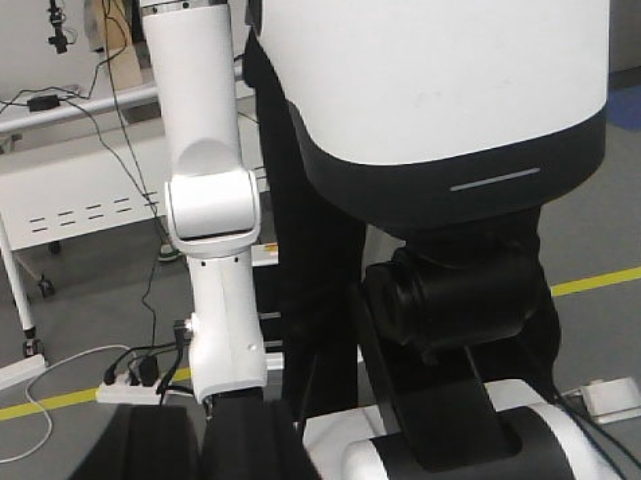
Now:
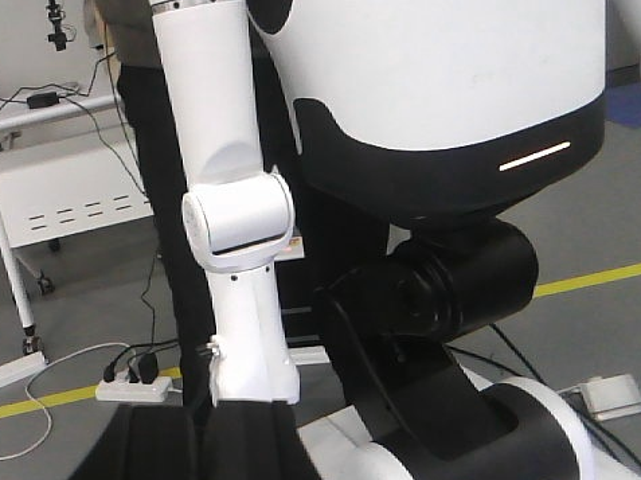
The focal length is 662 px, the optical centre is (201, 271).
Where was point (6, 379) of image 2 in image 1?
[6, 382]
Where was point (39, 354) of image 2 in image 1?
[40, 356]
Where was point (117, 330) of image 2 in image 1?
[118, 332]
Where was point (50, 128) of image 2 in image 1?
[51, 131]
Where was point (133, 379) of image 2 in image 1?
[134, 382]
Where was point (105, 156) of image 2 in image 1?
[106, 158]
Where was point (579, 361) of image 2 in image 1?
[580, 363]
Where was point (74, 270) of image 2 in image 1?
[75, 273]
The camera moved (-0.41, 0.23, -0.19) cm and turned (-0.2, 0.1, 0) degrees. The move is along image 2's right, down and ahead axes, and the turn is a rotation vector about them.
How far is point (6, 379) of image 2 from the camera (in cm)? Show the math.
Same point in image 1: (6, 382)
Lens distortion: small
Corrected for the turn = (6, 382) rotated by (0.2, -0.1, 0) degrees = (5, 380)
Disparity in x = 5 - 6 = -1 px, too small to triangulate
Depth ≈ 219.5 cm
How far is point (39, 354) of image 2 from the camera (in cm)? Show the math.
Same point in image 1: (40, 356)
Lens distortion: small
Corrected for the turn = (40, 356) rotated by (0.2, -0.1, 0) degrees = (39, 354)
Disparity in x = 39 - 39 = 0 px, too small to triangulate
Depth ≈ 227.0 cm
